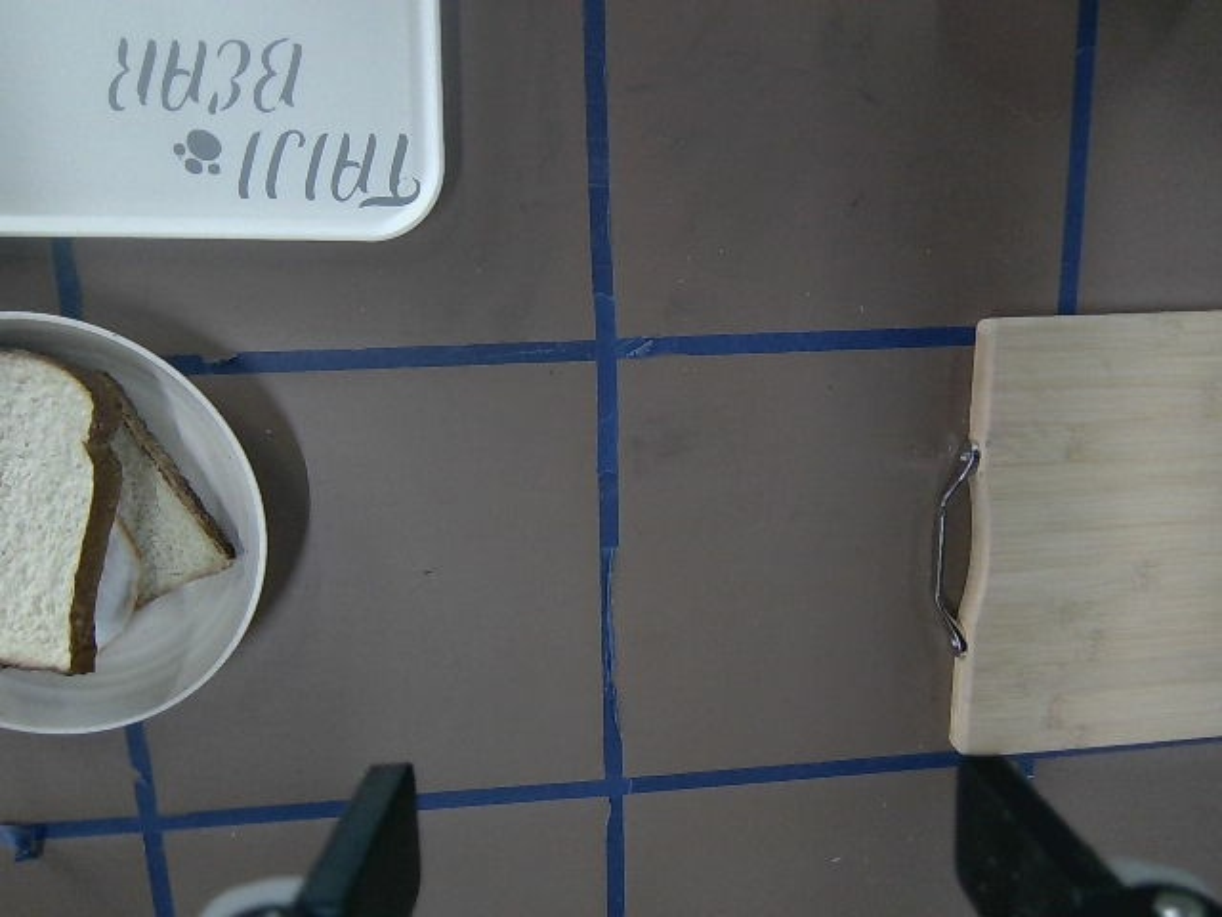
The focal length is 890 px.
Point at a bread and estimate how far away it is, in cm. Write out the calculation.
Position in the image: (62, 415)
Edges: (61, 363), (61, 671)
Size in pixels = 671 - 363 = 308 px
Physical size ~ 13.2 cm
Depth = focal length * physical size / size in pixels = 890 * 13.2 / 308 = 38.1 cm
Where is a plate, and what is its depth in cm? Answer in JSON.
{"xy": [180, 639], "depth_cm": 43.3}
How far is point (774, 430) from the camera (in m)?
0.448
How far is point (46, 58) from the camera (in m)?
0.378
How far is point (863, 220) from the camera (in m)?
0.430
